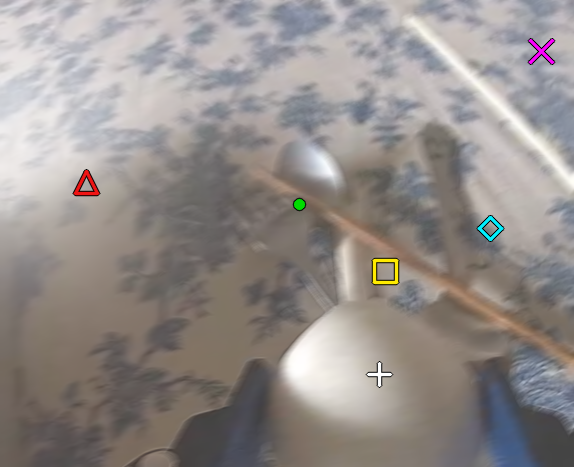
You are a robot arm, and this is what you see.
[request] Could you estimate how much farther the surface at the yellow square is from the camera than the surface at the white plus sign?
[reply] 0.098 m.
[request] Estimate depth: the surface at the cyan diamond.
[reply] 0.218 m.
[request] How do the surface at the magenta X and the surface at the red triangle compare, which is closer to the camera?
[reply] The surface at the red triangle.
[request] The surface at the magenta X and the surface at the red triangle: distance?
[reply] 0.336 m.
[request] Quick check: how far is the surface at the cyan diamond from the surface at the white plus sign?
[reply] 0.138 m.
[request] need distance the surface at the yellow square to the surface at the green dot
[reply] 0.052 m.
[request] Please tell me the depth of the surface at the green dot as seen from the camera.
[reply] 0.227 m.
